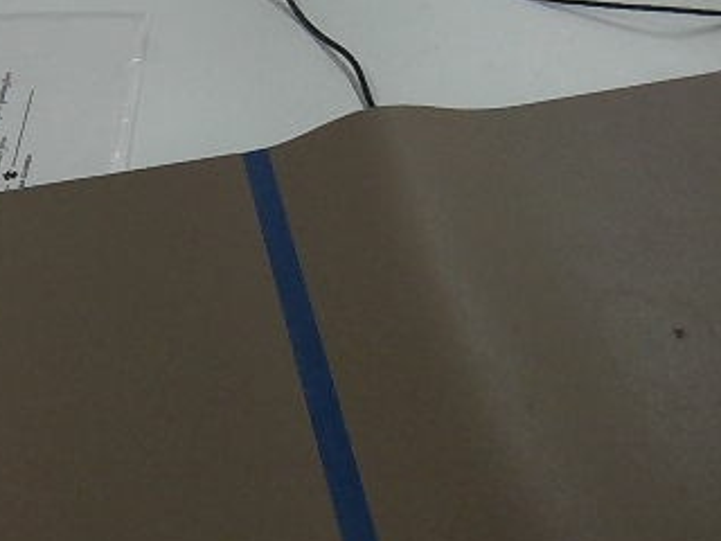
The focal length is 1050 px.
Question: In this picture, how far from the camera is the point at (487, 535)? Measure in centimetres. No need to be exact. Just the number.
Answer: 31

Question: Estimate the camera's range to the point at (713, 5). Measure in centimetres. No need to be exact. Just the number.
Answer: 64

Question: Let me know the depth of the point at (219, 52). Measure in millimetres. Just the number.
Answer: 602

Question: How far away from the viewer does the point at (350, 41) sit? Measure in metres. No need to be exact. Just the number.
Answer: 0.61

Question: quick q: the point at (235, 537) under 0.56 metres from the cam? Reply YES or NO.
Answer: YES

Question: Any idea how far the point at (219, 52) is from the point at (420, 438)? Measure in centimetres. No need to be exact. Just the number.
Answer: 34

